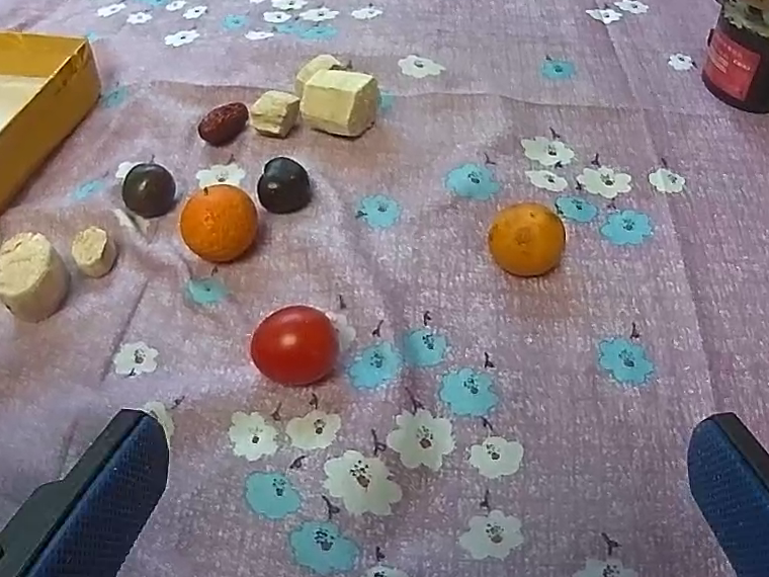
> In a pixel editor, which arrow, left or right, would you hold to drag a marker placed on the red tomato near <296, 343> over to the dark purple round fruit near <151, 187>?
Left
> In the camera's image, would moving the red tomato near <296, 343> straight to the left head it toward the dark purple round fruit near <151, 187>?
Yes
